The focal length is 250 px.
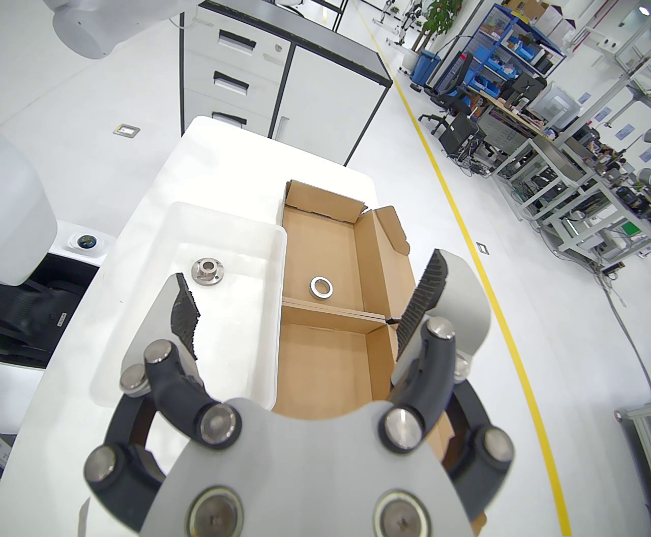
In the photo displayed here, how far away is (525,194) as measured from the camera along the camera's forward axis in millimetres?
3487

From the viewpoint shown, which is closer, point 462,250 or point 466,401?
point 466,401

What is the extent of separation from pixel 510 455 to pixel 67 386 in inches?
17.67

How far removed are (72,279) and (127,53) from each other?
8.298 ft

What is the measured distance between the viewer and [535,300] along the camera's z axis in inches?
81.90

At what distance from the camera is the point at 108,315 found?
0.358 metres

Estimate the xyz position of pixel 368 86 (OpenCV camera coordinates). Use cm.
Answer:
(21.0, -64.8, 89.3)

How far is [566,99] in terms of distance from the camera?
2.967 meters

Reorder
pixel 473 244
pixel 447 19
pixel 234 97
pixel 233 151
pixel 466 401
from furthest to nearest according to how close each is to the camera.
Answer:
pixel 447 19 > pixel 473 244 > pixel 234 97 > pixel 233 151 > pixel 466 401

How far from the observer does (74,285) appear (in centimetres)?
68.1

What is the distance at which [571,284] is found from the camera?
252.8cm

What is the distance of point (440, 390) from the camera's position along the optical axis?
6.6 cm

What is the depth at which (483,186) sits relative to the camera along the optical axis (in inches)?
123.56

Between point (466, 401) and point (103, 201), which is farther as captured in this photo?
point (103, 201)

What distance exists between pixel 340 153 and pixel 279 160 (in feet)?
1.544

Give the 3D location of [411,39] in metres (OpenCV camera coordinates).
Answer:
(2.318, -5.102, 5.347)

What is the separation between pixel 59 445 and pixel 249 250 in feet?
1.226

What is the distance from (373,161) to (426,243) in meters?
1.038

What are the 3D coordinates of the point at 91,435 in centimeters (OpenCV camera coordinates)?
(-26.8, 21.4, 28.2)

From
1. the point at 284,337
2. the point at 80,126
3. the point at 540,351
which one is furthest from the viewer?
the point at 540,351

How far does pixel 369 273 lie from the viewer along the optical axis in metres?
0.564

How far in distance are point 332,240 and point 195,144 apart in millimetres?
443

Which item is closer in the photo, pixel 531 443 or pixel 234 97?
pixel 234 97
